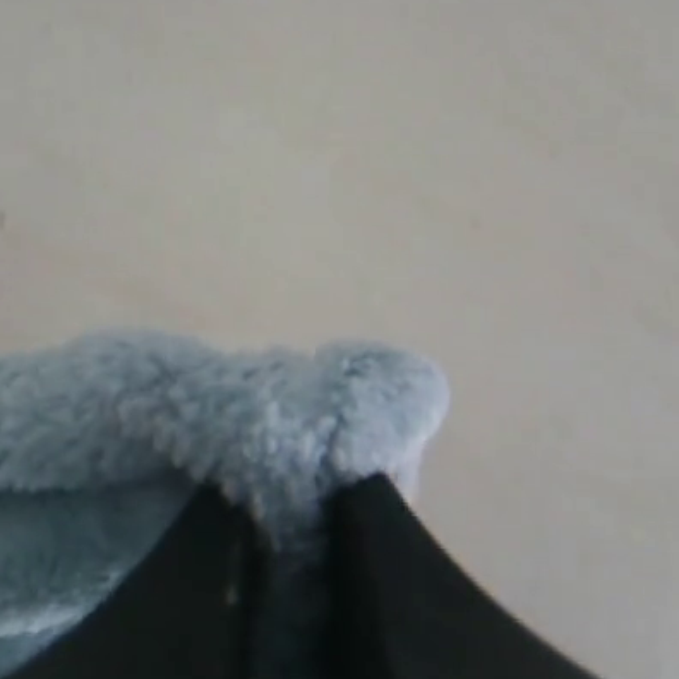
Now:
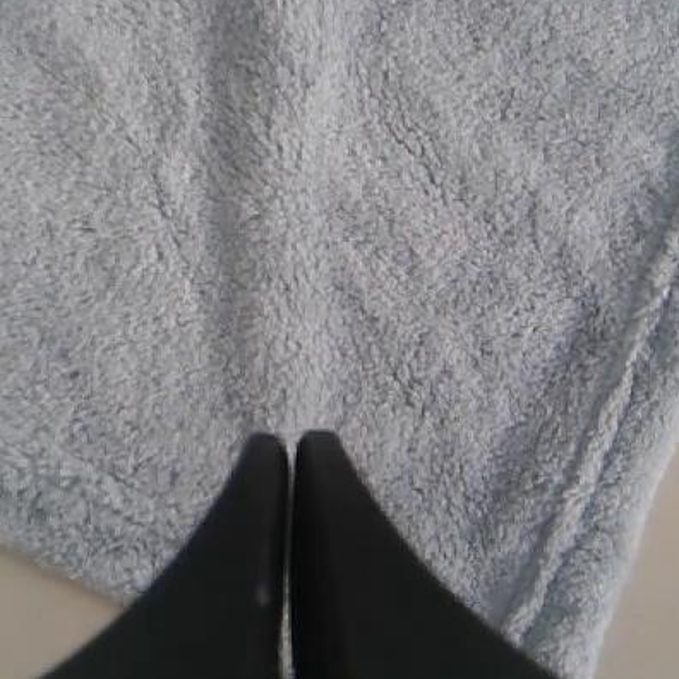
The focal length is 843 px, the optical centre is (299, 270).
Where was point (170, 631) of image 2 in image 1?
on the gripper
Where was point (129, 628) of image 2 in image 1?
on the gripper
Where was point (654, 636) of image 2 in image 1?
out of view
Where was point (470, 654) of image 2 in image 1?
on the gripper
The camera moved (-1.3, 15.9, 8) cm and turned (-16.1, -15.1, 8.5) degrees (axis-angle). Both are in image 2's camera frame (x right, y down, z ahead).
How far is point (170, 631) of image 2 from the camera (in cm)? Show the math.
In image 1: it moves with the camera, so can't triangulate
Estimated depth ≈ 7.0 cm
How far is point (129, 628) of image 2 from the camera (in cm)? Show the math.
In image 1: it moves with the camera, so can't triangulate
Estimated depth ≈ 7.0 cm
